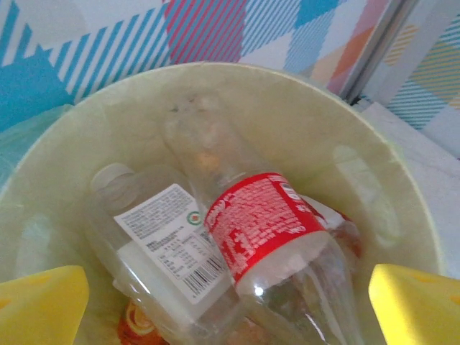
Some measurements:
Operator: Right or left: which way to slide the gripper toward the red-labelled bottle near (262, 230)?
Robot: Right
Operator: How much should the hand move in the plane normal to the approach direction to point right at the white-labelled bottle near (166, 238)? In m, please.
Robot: Left: 0.043 metres and down: 0.058 metres
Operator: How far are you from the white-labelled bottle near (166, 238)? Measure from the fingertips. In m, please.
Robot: About 0.118 metres
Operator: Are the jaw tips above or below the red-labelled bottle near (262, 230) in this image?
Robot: Below
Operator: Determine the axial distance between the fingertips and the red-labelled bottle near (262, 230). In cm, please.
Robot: About 5.7 centimetres
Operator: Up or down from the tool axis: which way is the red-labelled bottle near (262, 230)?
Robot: Down
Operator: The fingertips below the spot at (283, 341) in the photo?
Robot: No
